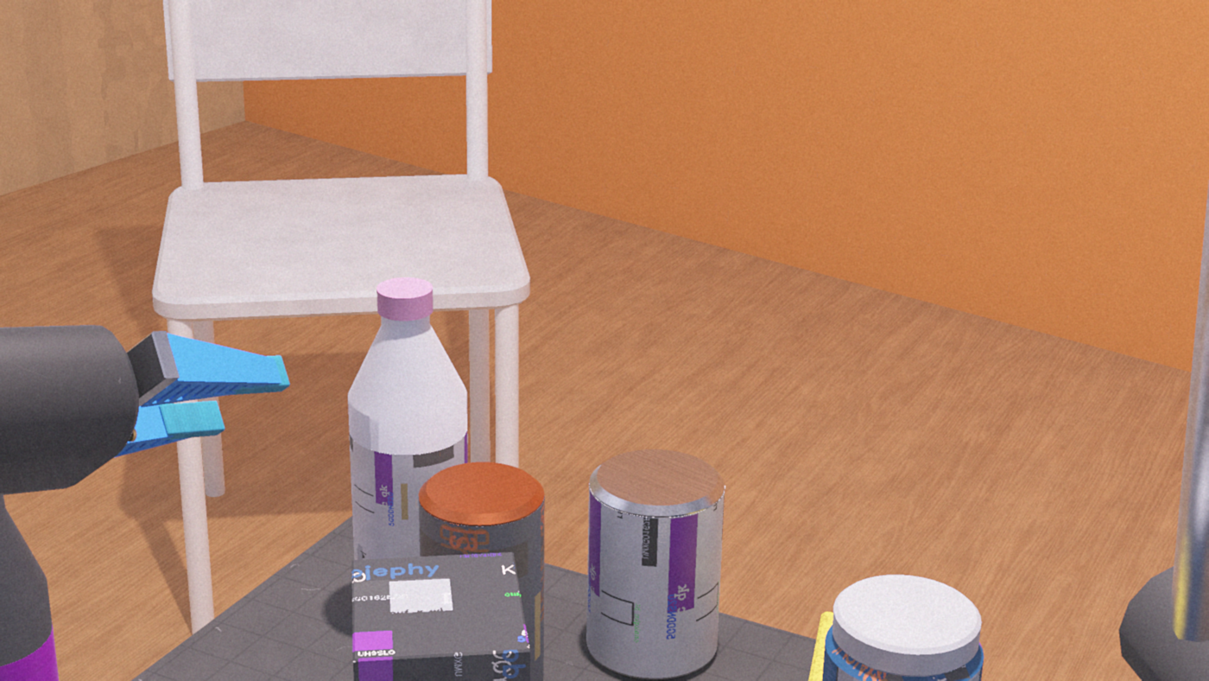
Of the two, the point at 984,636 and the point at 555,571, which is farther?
the point at 984,636

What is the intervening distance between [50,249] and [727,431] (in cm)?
143.8

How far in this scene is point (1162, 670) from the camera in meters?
0.865

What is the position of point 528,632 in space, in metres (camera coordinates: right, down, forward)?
(-0.040, 0.154, 0.997)

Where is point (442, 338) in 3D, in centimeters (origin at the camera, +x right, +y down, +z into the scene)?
(-27.6, -0.4, 321.1)

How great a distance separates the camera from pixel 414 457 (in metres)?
1.016

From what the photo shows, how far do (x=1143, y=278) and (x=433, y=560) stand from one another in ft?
8.408

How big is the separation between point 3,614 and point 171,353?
0.277 metres

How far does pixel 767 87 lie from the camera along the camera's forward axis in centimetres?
346.0

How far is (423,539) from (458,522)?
0.106 feet

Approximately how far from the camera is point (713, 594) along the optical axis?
1035mm

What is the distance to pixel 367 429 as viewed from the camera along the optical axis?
1016 mm

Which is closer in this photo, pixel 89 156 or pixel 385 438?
pixel 385 438

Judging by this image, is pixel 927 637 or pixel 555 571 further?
pixel 555 571

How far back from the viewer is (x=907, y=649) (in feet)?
2.742

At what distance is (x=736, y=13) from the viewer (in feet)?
11.319

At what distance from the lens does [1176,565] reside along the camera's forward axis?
0.856m

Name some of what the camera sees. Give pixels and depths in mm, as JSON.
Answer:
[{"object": "can", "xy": [654, 563], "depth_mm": 1006}]
